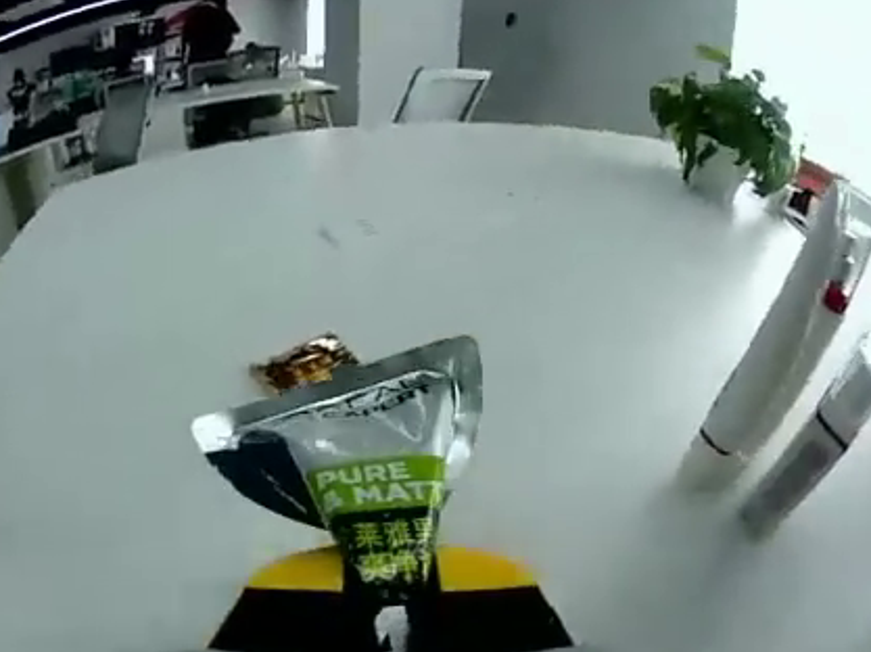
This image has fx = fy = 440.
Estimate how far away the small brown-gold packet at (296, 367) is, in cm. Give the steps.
True size ≈ 6.4 cm
Edge pixels: (259, 383), (348, 347)
Size in pixels = √((348 - 259)² + (383 - 347)²) = 96 px
Depth = focal length × true size / size in pixels = 440 × 6.4 / 96 = 29.3 cm
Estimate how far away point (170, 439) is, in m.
0.23
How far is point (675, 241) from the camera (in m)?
0.49
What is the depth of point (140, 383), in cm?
26.7
